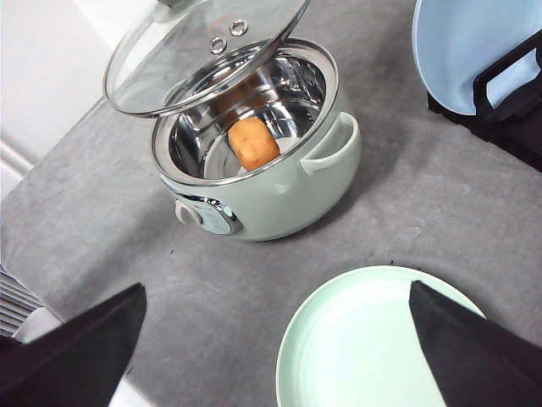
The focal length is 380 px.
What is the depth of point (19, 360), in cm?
7.7
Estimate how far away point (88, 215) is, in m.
0.65
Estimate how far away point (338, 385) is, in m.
0.36
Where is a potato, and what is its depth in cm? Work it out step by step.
Pixel: (255, 142)
Endpoints: (234, 152), (269, 132)
Size in the image = √((269 - 234)² + (152 - 132)²) = 40 px
Real size ≈ 5.0 cm
Depth = focal length · real size / size in the image = 380 · 5.0 / 40 = 47.5 cm
